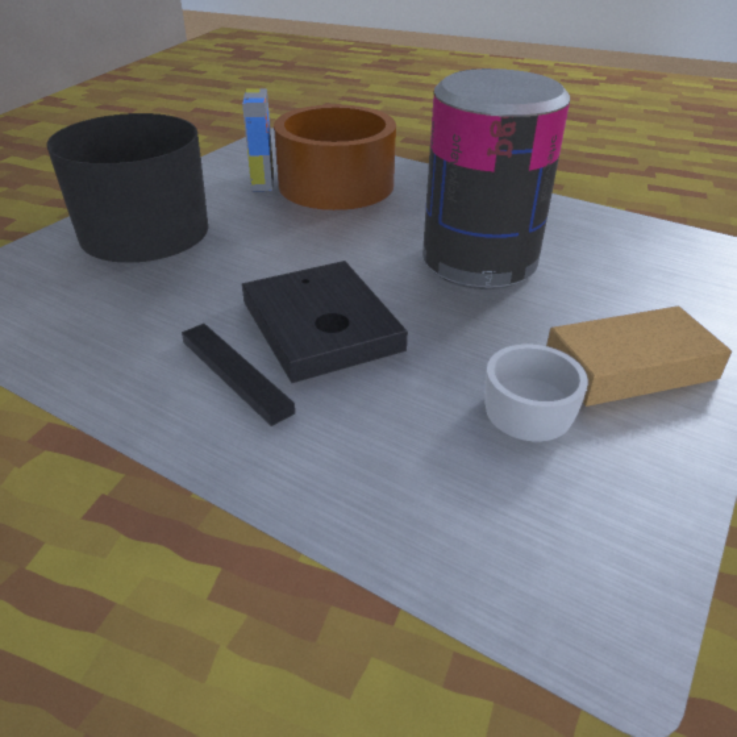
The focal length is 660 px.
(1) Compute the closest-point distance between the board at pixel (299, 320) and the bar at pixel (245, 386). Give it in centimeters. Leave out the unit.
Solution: 1.1
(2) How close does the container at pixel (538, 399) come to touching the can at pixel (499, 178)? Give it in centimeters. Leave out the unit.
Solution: 8.4
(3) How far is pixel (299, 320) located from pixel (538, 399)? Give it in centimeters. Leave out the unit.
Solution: 13.0
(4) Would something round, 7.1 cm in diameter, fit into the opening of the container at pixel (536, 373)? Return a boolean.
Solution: false
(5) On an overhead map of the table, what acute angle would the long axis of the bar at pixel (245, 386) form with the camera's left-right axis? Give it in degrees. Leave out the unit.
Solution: 50
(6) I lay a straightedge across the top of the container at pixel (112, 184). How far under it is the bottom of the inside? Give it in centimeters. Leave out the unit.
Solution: 5.7
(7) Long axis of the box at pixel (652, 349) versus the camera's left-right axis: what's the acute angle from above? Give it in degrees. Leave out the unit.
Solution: 16
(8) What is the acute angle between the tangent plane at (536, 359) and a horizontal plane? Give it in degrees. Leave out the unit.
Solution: 88
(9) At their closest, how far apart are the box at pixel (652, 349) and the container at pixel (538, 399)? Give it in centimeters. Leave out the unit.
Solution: 0.5
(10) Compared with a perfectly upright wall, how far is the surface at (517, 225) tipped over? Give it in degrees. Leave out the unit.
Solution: 0
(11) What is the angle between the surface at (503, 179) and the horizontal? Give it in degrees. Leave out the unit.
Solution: 90
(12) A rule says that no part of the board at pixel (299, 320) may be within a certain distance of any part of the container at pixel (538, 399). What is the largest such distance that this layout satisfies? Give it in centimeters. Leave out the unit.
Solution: 5.1
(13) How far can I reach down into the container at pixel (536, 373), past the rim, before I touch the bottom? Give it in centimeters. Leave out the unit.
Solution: 1.8
